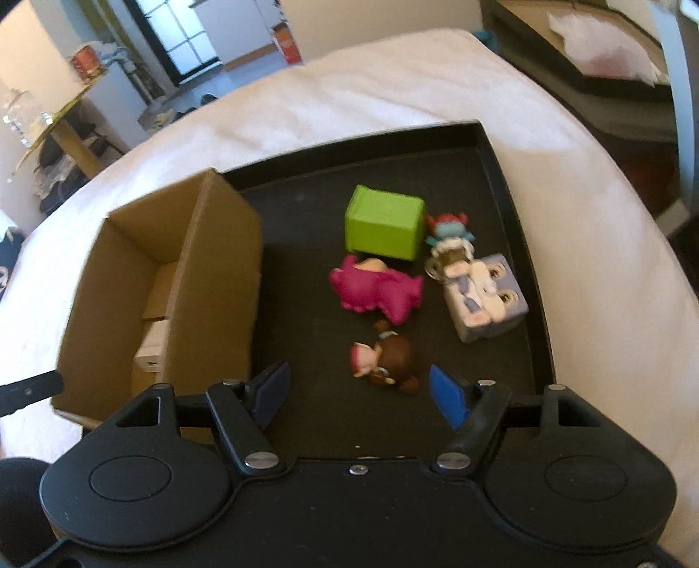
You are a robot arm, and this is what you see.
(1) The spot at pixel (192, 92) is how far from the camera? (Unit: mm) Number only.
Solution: 2192
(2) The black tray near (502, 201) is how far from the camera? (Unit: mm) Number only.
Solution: 250
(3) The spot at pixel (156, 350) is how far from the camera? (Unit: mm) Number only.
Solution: 236
